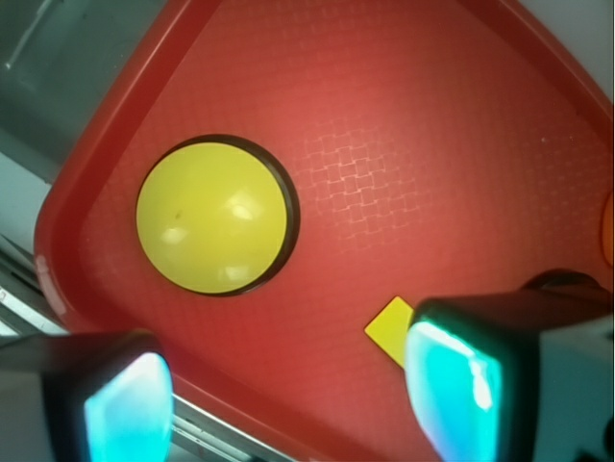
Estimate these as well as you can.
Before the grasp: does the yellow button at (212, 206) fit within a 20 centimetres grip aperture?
Yes
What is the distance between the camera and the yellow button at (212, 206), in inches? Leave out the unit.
5.6
